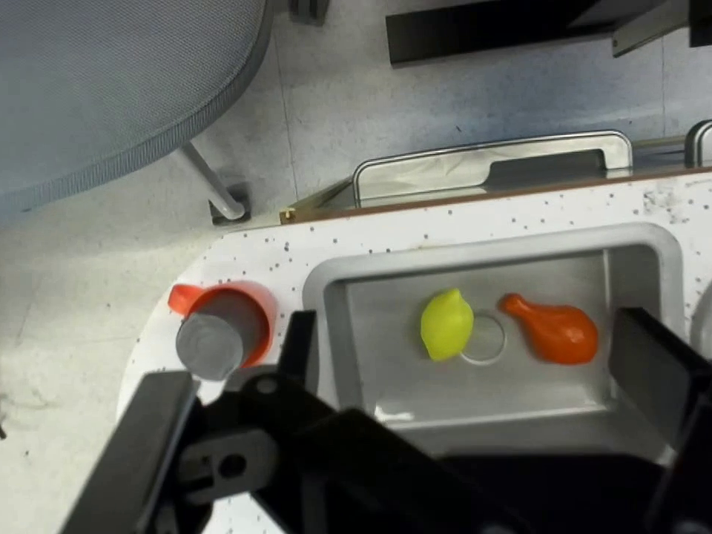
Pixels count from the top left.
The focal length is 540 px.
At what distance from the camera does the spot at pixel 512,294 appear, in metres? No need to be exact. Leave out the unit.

0.41

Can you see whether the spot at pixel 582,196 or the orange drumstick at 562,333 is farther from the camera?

orange drumstick at 562,333

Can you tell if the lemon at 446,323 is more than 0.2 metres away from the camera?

yep

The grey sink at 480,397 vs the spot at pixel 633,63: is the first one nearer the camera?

yep

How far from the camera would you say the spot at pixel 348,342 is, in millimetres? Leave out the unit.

425

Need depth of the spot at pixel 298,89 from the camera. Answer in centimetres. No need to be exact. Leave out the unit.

89

